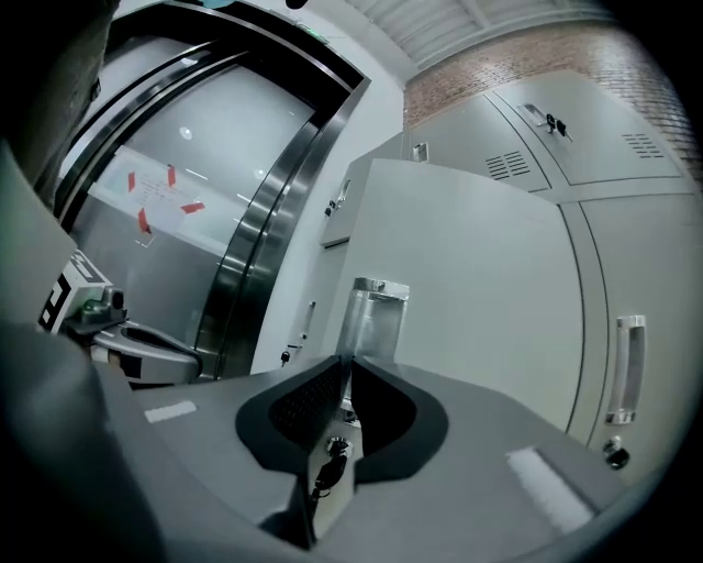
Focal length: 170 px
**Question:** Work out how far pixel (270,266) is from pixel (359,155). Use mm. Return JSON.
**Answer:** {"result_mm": 752}

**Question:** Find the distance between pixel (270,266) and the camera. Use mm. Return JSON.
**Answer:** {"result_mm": 465}

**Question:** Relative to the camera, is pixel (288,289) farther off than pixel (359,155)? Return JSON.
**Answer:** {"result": false}

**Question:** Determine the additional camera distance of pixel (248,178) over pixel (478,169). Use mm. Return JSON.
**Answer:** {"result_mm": 396}

